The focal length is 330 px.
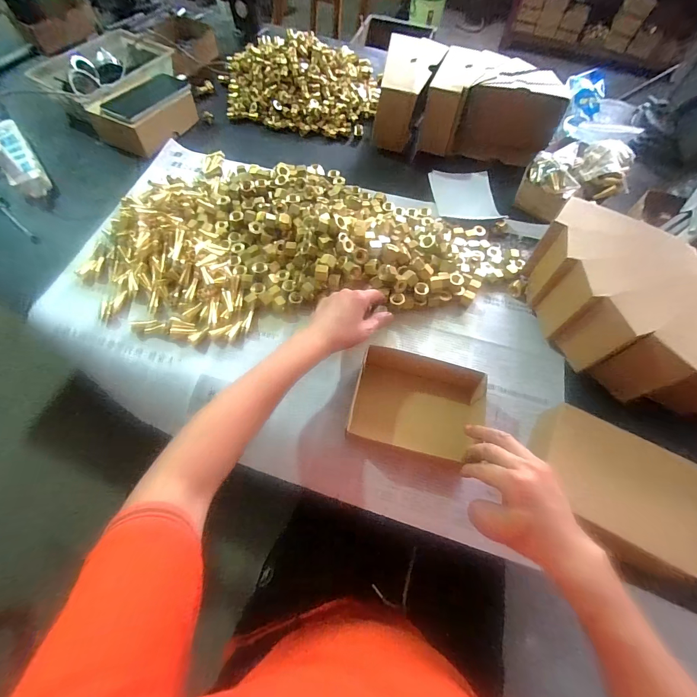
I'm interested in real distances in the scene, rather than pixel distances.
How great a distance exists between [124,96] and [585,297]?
88.0cm

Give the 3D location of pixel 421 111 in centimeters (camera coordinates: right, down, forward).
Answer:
(13.5, -44.2, 62.3)

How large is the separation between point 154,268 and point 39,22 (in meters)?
0.81

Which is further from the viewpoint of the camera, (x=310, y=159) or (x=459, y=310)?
(x=310, y=159)

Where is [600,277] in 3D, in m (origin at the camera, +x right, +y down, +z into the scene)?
(0.299, -0.084, 0.397)

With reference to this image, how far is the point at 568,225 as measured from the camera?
43.4cm

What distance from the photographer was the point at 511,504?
30.7cm

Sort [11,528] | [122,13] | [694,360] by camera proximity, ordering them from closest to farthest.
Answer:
[694,360]
[11,528]
[122,13]

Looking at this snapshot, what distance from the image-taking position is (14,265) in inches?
21.77

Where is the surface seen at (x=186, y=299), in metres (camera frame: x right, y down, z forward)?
(-0.242, -0.074, 0.499)

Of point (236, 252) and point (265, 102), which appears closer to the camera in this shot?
point (236, 252)

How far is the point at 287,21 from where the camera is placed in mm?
2092

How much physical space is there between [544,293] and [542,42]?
2.51 m

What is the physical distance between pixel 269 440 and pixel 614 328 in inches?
17.39

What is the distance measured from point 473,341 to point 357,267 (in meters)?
0.20

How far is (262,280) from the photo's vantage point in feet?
1.69

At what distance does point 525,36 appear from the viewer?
203.0cm

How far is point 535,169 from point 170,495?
2.387 ft

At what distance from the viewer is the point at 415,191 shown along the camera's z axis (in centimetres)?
71.5

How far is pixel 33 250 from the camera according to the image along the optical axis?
0.57 m

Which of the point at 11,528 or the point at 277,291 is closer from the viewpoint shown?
the point at 277,291

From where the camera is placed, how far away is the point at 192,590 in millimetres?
240

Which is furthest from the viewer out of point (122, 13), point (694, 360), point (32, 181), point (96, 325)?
point (122, 13)
